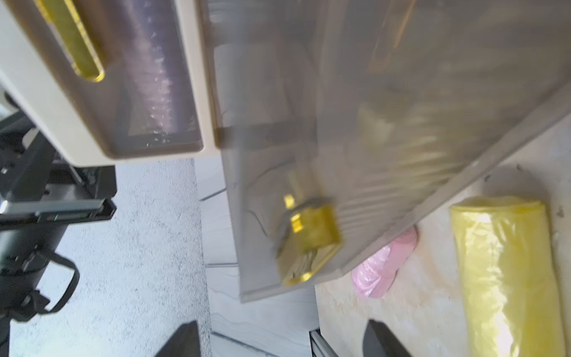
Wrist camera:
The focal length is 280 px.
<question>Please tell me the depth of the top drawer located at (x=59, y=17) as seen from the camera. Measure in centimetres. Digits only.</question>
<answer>11.8</answer>
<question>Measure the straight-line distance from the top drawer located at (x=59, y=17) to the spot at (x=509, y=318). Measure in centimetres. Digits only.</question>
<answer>23.5</answer>
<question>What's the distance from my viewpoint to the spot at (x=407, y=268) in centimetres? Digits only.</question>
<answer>24.9</answer>
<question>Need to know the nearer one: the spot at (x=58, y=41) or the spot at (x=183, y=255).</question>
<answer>spot at (x=58, y=41)</answer>
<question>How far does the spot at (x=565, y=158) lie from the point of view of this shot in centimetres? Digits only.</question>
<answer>12.2</answer>
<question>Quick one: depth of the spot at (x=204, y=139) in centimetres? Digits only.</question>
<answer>20.0</answer>
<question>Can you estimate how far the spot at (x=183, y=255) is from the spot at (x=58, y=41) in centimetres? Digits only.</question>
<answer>52.4</answer>
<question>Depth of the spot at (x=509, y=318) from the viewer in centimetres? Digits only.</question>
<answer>13.3</answer>
